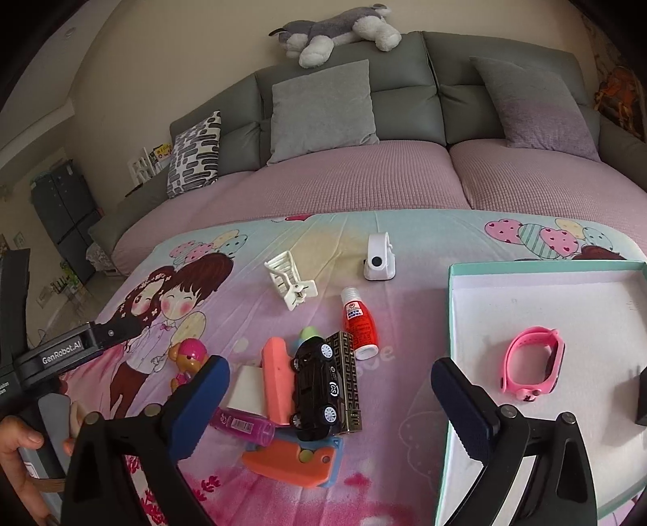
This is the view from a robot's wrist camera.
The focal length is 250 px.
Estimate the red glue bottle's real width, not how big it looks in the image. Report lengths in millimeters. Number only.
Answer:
26
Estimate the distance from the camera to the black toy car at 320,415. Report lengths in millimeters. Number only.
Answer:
136
